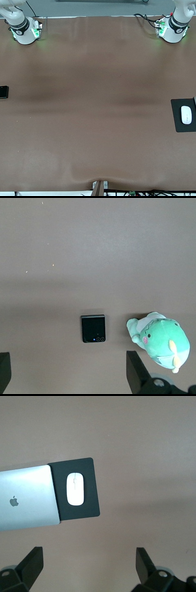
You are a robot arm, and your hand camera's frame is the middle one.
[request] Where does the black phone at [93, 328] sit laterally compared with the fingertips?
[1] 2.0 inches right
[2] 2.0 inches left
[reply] 1
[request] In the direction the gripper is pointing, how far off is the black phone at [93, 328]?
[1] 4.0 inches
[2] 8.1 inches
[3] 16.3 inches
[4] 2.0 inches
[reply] 3
